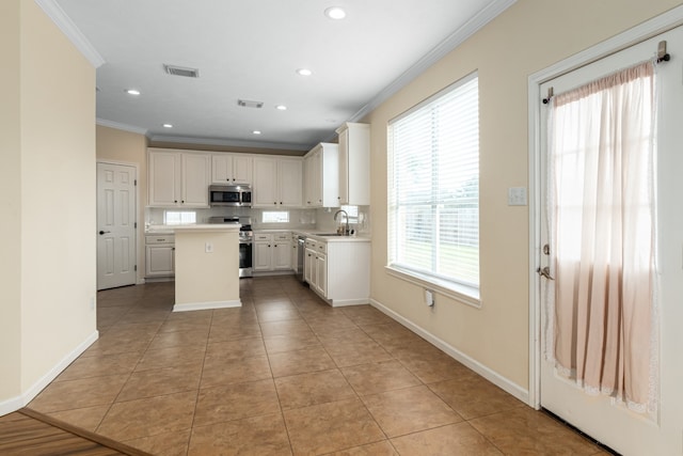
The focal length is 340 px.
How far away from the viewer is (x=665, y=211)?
60.0 inches

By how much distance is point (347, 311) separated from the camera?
4.40 metres

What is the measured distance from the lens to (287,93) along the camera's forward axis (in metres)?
4.32

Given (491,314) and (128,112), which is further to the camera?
(128,112)

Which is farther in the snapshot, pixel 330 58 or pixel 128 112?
pixel 128 112

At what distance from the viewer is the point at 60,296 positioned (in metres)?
2.68

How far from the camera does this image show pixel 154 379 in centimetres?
257

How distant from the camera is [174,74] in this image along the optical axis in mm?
3734

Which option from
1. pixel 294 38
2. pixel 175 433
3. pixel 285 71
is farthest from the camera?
pixel 285 71

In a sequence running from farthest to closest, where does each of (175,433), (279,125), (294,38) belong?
(279,125) > (294,38) > (175,433)

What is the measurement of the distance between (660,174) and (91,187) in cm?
416

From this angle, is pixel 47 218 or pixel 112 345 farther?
pixel 112 345

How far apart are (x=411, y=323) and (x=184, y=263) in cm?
295

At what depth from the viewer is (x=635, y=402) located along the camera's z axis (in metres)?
1.62

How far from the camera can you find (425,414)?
211cm

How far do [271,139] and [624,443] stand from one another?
258 inches

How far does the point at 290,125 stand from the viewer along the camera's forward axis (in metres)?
5.84

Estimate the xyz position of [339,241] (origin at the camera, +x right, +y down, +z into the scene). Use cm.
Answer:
(-2, 19, 463)

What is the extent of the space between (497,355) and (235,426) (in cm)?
183

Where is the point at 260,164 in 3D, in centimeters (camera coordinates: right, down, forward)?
(-166, -130, 709)

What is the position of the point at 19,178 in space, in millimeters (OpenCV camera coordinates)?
(-2045, -312, 2188)

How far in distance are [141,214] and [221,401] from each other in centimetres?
496

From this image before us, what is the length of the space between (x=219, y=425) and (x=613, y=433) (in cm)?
211
